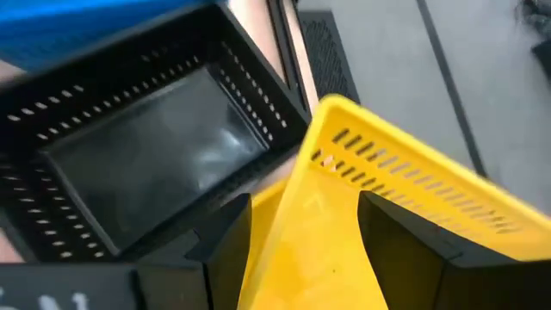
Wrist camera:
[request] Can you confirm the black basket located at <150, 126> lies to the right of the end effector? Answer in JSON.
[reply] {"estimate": false}
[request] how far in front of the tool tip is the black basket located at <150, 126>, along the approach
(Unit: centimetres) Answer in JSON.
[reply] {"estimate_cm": 11.3}
